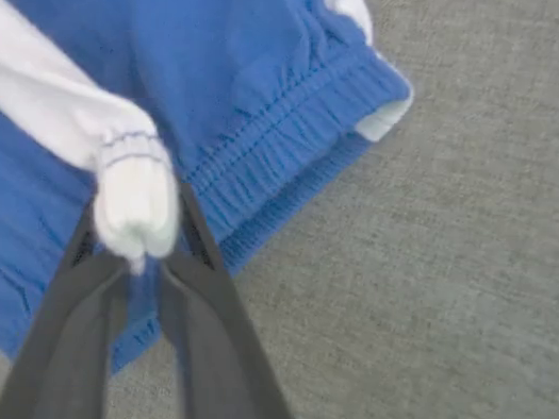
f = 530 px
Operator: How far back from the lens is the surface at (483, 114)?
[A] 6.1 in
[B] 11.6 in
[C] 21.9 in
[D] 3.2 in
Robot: [A]
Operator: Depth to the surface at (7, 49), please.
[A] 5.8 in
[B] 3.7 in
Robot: [B]
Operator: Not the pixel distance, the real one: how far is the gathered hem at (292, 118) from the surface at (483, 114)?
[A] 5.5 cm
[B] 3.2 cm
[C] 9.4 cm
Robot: [A]
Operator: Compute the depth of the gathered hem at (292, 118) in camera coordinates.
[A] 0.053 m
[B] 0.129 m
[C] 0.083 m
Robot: [B]
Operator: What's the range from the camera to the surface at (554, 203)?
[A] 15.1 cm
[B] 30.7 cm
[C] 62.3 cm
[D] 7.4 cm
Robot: [A]
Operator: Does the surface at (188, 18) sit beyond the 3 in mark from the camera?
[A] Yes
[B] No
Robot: [A]
